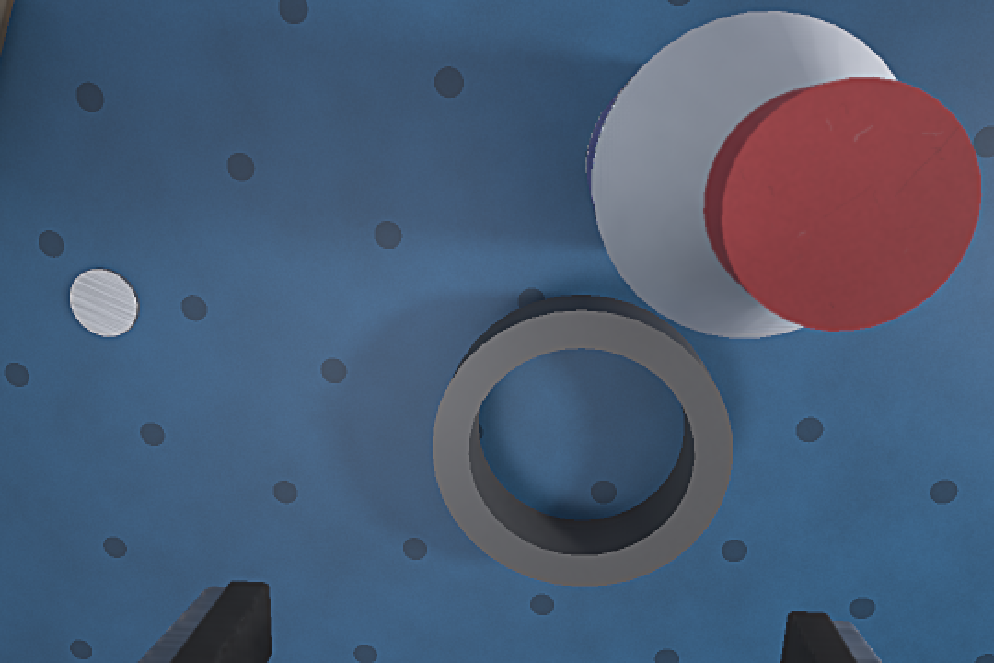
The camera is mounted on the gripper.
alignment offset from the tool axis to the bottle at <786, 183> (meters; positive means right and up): 0.03, 0.07
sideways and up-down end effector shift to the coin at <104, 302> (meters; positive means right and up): -0.16, 0.02
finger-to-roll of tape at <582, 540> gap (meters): 0.16
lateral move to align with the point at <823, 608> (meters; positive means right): 0.11
